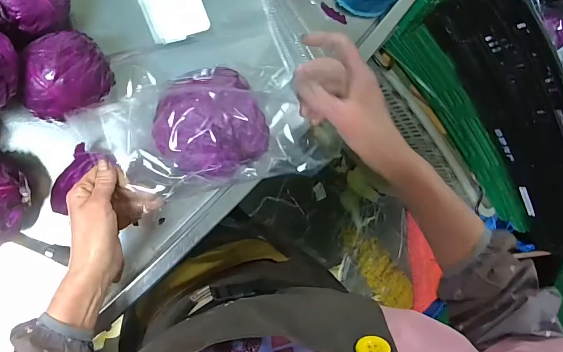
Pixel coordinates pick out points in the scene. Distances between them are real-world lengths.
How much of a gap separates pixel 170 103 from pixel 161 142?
0.04 meters

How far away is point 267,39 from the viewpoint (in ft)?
1.60

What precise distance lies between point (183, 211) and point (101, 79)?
188mm

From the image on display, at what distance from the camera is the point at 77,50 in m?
0.32

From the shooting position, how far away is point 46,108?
0.33 m

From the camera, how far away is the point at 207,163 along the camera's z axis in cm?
35.9

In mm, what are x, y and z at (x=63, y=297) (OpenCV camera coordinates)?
(-184, 110, 283)

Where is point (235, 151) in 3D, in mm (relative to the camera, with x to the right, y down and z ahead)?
(-44, -23, 368)

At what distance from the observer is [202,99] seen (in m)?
0.35

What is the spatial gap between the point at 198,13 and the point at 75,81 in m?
0.19

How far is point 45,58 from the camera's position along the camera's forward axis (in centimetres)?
30.8

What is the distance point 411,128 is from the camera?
95.4 cm

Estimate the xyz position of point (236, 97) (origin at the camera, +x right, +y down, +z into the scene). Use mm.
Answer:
(-41, -74, 358)

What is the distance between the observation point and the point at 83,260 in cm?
29.2

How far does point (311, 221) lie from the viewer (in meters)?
1.35
